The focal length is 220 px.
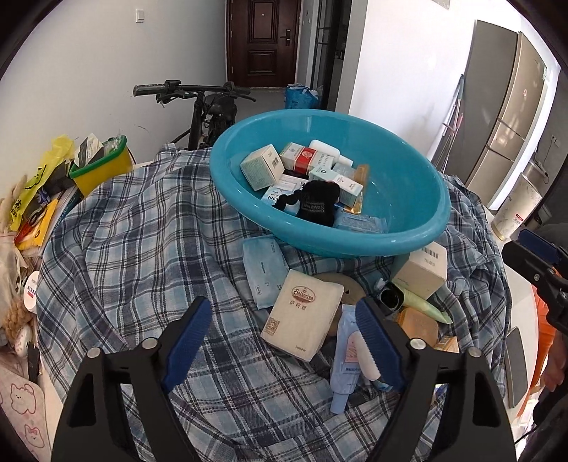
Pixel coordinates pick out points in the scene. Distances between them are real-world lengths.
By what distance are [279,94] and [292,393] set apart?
12.777 ft

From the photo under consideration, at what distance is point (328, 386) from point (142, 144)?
1.29 meters

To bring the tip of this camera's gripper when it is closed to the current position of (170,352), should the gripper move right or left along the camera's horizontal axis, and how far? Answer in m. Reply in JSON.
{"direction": "left", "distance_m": 0.040}

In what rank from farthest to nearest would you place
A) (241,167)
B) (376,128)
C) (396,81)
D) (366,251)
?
(396,81) → (376,128) → (241,167) → (366,251)

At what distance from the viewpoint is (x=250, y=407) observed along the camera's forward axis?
6.52 inches

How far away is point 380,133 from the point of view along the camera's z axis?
361mm

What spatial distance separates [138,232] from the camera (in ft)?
0.94

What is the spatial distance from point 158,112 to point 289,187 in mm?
1292

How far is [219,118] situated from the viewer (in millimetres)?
1048

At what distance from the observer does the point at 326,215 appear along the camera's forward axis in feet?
0.95

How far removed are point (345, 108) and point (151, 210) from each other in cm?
156.1

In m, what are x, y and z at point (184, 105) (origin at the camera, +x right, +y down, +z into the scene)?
(-0.844, -1.148, 1.459)

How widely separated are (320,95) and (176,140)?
2.17 metres

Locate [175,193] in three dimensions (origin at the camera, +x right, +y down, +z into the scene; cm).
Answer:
(-17.6, -7.5, 31.7)

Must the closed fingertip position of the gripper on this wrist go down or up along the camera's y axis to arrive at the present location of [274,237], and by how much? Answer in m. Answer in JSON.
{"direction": "up", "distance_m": 0.038}

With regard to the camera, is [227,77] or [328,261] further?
[227,77]

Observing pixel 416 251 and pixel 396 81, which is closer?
pixel 416 251

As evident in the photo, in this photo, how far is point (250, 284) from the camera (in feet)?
0.76

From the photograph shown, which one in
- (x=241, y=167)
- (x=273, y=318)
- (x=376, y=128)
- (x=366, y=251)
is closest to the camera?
(x=366, y=251)

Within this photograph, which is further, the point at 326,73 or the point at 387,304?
the point at 326,73

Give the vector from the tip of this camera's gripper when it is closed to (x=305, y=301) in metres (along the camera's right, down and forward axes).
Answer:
(0.021, 0.022, 0.064)

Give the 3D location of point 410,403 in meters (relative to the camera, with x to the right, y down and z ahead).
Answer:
(0.035, 0.045, 0.040)

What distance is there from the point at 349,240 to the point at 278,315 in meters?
0.10

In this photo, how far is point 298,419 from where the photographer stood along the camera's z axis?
0.521 ft

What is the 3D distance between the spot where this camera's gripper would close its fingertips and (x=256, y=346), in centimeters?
9.4

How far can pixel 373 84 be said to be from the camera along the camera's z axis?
3.732 feet

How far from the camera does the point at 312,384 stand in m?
0.18
